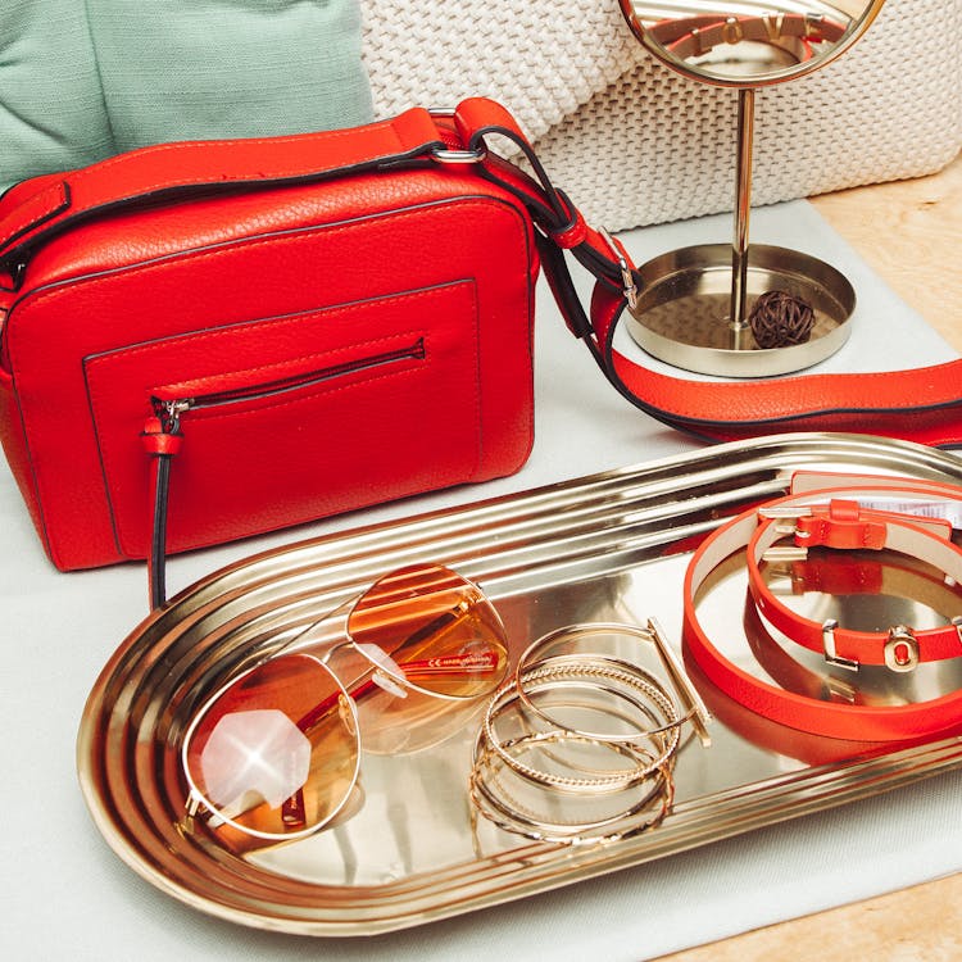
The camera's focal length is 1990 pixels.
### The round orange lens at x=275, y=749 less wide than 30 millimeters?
No

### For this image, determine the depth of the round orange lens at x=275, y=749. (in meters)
Roughly 0.692 meters

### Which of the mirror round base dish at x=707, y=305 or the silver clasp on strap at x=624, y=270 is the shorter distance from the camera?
The silver clasp on strap

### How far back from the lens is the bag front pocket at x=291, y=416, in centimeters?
Roughly 78.7 centimeters

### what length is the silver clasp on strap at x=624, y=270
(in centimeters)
Roughly 3.6 centimeters

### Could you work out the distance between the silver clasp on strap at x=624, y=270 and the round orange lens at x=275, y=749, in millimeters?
Roughly 264 millimeters

